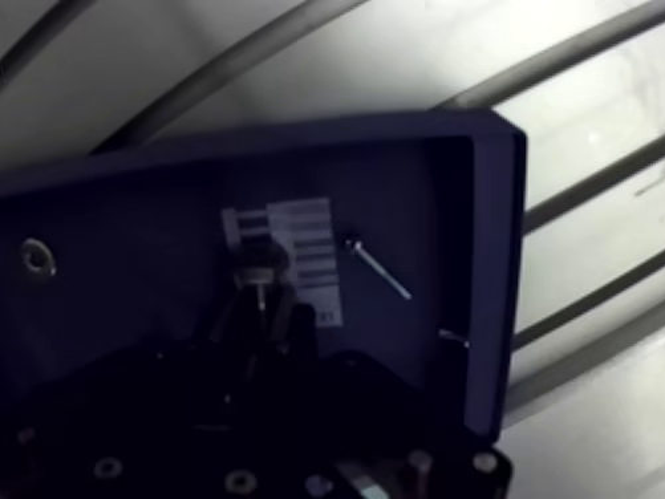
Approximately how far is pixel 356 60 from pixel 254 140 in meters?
0.041

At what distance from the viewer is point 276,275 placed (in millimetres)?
161

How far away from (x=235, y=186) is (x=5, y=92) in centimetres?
9.5

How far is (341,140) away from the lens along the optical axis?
131mm

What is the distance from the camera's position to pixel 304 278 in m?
0.178

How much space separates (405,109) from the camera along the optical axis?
158mm

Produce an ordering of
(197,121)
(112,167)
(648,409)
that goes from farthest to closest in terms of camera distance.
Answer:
1. (648,409)
2. (197,121)
3. (112,167)

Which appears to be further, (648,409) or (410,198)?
(648,409)

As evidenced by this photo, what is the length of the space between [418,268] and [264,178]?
61 millimetres

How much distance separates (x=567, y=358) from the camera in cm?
20.7

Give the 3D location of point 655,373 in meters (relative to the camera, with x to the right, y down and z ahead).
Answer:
(0.153, 0.059, 0.202)

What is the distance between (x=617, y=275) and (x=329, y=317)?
120 mm

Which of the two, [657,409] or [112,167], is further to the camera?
[657,409]

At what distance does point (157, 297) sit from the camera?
0.181 metres

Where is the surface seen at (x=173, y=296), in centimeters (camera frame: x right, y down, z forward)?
(-5.9, 1.7, 18.2)

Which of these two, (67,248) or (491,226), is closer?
(491,226)

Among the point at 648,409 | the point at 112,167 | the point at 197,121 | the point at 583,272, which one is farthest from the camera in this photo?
the point at 648,409

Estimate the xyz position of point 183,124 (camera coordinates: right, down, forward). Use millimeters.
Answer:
(-49, -41, 159)

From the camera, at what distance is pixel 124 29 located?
0.469ft

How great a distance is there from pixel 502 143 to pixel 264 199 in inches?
3.03

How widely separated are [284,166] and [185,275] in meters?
0.054

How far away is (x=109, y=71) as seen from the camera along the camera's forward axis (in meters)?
0.149

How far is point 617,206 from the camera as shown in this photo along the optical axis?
6.82 inches
